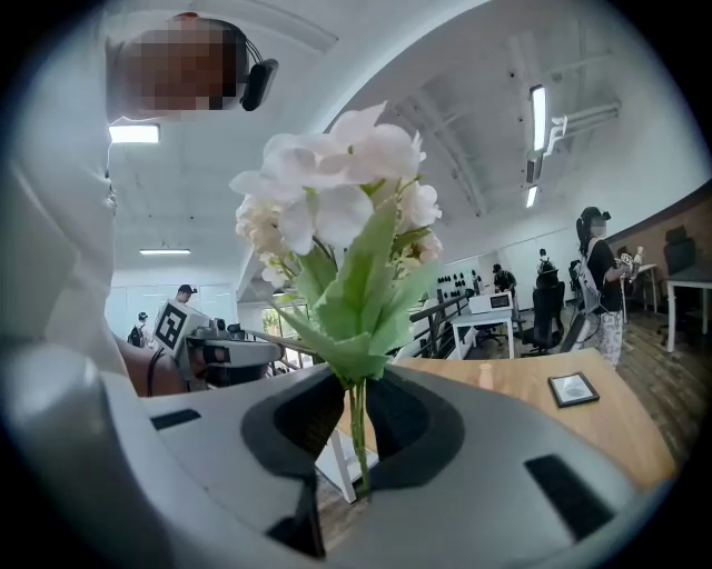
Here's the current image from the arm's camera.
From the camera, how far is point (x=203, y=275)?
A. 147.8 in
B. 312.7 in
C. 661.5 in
A.
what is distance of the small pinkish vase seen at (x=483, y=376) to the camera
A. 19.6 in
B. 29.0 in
A.
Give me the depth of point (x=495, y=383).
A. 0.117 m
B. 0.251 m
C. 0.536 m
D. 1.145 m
C.
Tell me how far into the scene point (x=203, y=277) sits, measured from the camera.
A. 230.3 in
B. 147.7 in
B.
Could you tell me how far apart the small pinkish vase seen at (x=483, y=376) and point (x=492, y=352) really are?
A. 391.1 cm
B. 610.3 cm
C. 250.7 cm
C.
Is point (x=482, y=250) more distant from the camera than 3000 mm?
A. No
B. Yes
B.
